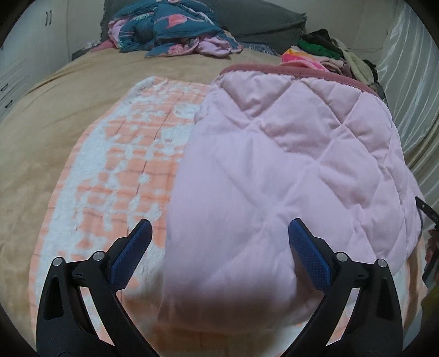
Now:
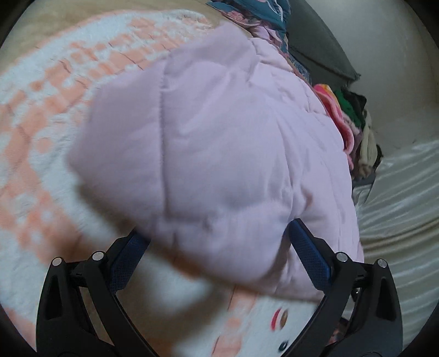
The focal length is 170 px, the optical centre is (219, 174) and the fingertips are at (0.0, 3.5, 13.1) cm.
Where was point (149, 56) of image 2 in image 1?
[147, 156]
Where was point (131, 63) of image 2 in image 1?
[140, 174]
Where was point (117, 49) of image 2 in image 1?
[117, 169]
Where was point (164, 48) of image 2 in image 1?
[152, 138]
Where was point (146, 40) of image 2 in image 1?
[132, 142]
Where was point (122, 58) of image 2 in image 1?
[129, 175]
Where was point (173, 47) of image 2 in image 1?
[157, 130]
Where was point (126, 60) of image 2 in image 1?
[133, 175]
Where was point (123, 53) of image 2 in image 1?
[125, 169]
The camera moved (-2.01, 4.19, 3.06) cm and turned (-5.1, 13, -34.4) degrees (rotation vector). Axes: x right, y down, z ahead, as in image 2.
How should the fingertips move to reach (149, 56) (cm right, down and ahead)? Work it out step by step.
In image 1: (147, 156)
Lens distortion: too large to triangulate
Depth by eye ≈ 16.8 cm
Right of the camera ≈ -9.2 cm
Down from the camera ≈ -15.4 cm
Offset = (right, down, depth) − fingertips = (-9.2, -15.4, 16.8) − (0.0, 3.5, 13.1) = (-9.2, -18.9, 3.7) cm
Would closing now pinch that exact spot? no
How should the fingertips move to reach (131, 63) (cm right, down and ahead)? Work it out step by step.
In image 1: (140, 174)
Lens distortion: too large to triangulate
Depth by eye ≈ 14.8 cm
Right of the camera ≈ -10.3 cm
Down from the camera ≈ -13.1 cm
Offset = (right, down, depth) − fingertips = (-10.3, -13.1, 14.8) − (0.0, 3.5, 13.1) = (-10.3, -16.6, 1.7) cm
Would closing now pinch that exact spot? no
